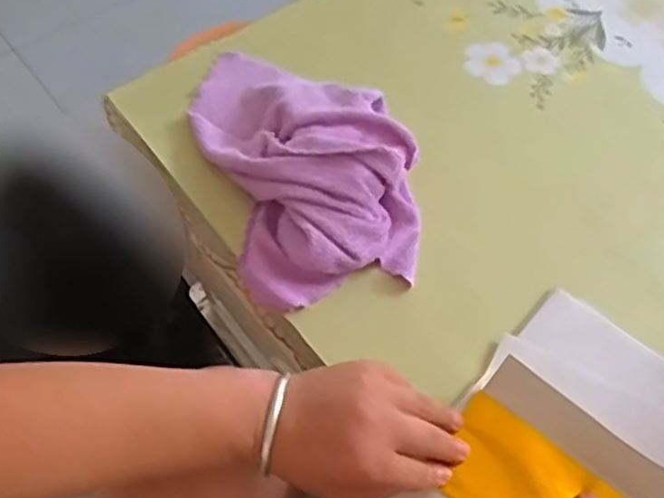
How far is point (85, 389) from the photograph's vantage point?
0.381 meters

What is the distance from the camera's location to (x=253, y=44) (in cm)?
68.6

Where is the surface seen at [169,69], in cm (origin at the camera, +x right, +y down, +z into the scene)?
(-15.1, -16.6, 66.2)

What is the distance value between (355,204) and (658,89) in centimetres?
35.0

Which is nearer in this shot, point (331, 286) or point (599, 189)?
point (331, 286)

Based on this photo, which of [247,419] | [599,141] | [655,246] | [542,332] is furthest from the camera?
[599,141]

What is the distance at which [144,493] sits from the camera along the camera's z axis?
0.468m

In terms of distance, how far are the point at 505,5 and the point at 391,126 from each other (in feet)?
0.836

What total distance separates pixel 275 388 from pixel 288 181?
0.593 feet

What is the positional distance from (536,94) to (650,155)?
0.119 m

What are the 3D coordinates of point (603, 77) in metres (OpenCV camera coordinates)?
(0.264, -0.166, 0.685)

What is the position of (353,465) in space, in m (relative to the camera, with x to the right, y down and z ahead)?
(0.013, 0.126, 0.399)

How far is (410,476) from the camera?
41.2 cm

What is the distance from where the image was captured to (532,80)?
67.9 centimetres

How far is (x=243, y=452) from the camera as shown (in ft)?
1.372

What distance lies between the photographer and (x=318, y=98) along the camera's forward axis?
24.05 inches

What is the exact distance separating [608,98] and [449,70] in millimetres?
153

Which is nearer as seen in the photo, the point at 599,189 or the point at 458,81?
the point at 599,189

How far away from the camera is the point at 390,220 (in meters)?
0.552

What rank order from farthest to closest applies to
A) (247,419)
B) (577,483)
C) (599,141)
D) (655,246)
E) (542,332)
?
(599,141)
(655,246)
(542,332)
(577,483)
(247,419)

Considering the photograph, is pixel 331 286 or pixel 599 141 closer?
pixel 331 286

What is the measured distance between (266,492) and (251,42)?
426 mm

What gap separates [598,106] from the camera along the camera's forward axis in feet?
2.173
